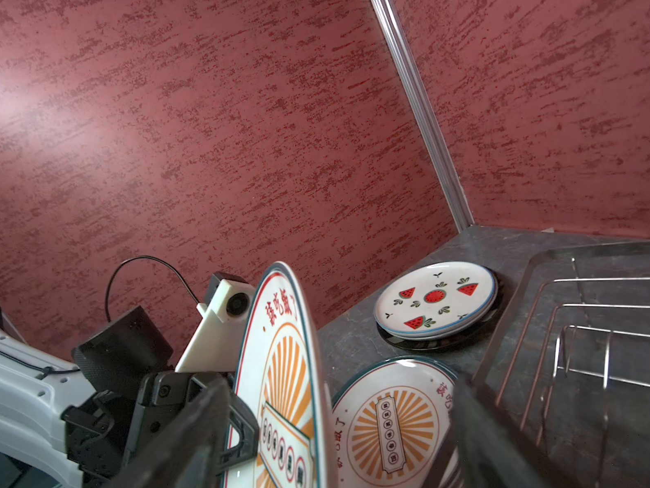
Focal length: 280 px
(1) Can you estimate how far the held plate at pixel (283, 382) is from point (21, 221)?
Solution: Approximately 70.6 centimeters.
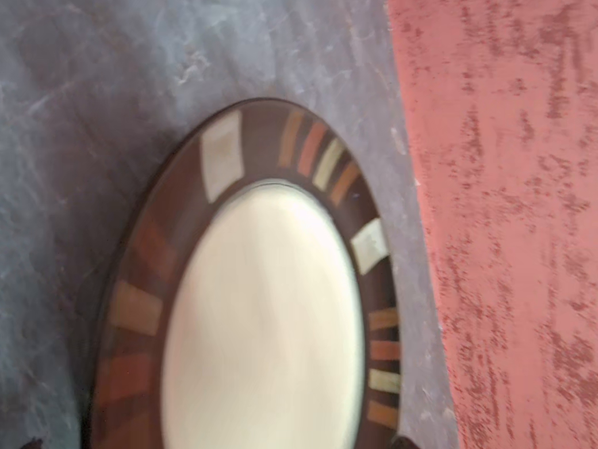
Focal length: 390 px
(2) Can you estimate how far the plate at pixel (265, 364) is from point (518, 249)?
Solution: Approximately 33.7 centimeters.
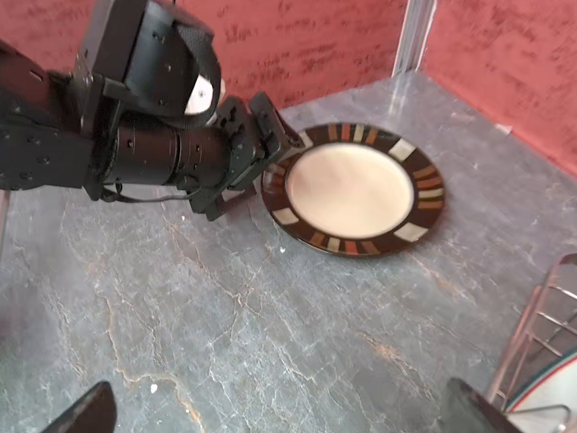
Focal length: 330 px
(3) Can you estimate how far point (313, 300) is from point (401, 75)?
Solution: Approximately 47.2 centimeters.
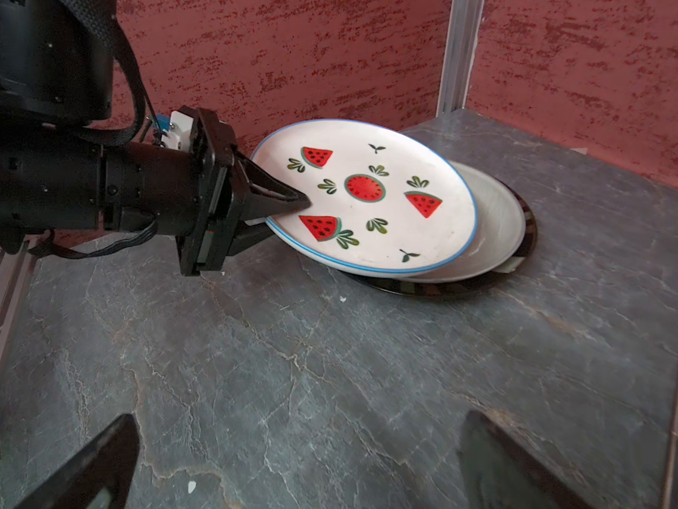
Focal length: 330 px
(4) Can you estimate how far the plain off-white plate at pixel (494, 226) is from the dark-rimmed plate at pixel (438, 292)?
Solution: Approximately 10.3 centimeters.
